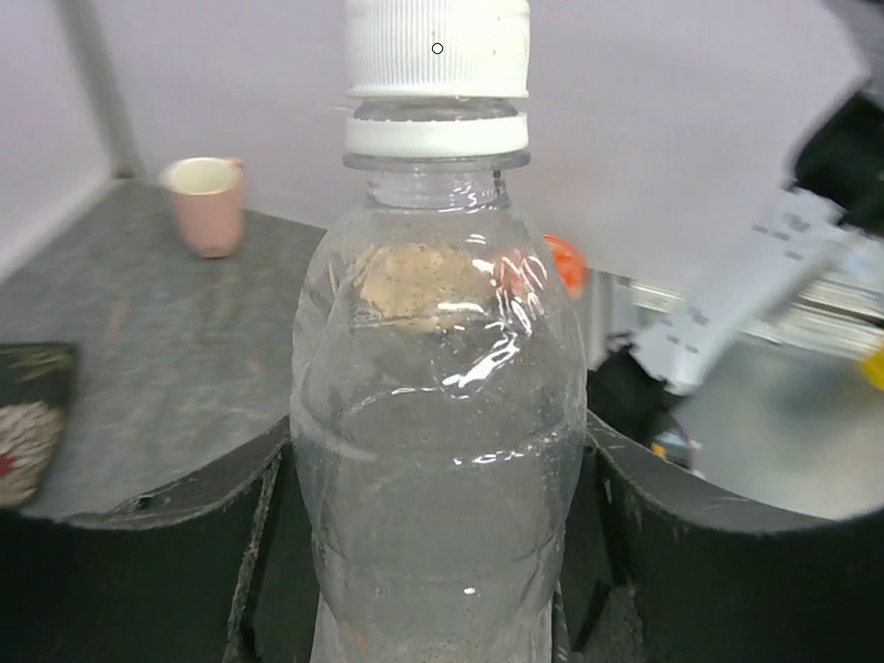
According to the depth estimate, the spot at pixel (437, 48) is 0.076 m from the camera.
